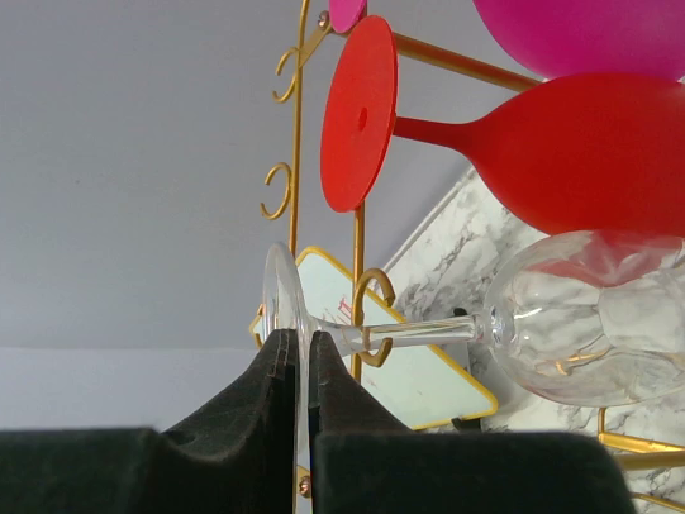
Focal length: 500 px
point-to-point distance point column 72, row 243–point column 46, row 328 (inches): 12
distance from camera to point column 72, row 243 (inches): 27
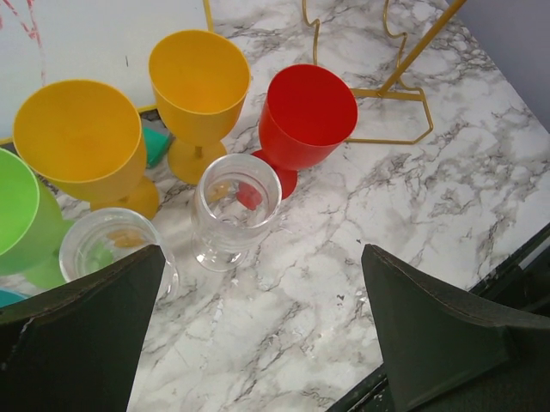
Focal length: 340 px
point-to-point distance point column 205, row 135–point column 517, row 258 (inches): 19
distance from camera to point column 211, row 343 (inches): 14
